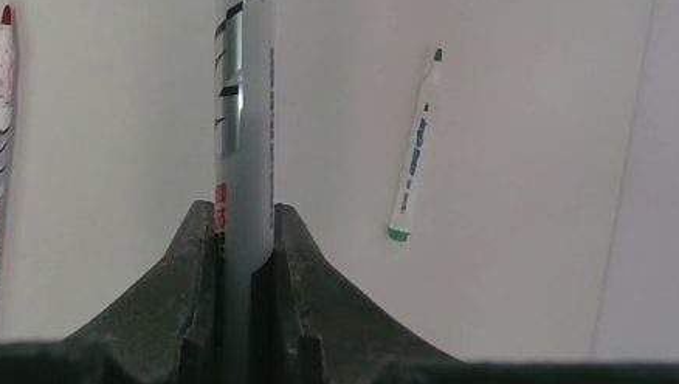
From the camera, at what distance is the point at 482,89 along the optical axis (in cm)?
42.5

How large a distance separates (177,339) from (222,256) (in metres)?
0.034

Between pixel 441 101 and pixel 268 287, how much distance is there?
30.6cm

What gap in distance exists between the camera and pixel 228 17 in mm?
106

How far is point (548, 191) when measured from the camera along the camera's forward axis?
0.512 m

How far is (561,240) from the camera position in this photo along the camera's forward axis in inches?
21.52

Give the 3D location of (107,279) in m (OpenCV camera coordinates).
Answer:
(-0.101, 0.038, 0.282)

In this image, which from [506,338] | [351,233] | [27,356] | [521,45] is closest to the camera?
[27,356]

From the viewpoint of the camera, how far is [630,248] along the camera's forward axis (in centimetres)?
60.6

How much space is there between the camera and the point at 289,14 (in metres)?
0.309

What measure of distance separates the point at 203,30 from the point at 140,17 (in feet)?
0.101

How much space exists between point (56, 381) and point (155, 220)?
26.5cm

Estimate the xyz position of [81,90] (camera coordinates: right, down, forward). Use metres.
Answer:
(-0.102, -0.040, 0.250)

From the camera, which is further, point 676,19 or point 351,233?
point 676,19

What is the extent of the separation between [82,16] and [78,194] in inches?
2.82

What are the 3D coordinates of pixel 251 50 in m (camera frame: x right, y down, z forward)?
(-0.015, -0.023, 0.107)

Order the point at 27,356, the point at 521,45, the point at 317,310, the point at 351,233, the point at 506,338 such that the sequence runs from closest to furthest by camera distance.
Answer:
the point at 27,356 < the point at 317,310 < the point at 351,233 < the point at 521,45 < the point at 506,338

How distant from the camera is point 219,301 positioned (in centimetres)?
10.7

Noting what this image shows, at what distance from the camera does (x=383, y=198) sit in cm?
38.9

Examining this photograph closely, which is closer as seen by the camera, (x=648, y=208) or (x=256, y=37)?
(x=256, y=37)

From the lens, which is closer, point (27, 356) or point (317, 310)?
point (27, 356)

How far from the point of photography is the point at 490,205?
0.465 meters

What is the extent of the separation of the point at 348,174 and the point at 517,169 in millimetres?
160
